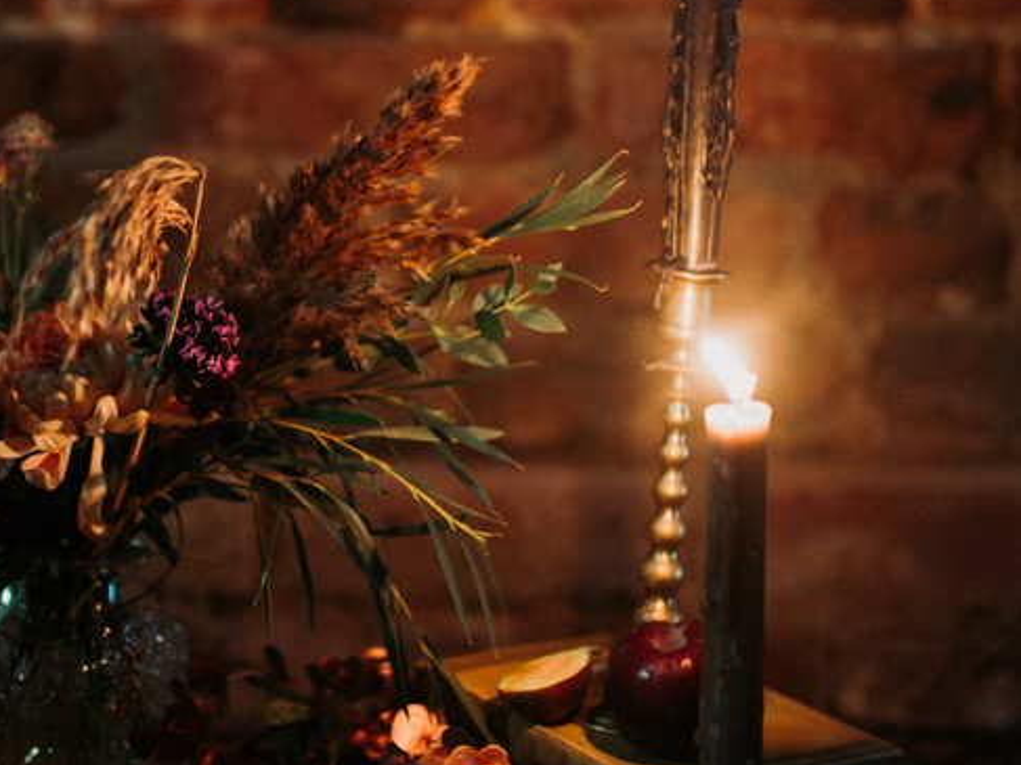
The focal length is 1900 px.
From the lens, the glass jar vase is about 0.835 m away.
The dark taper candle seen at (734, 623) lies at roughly 0.717 m from the camera.
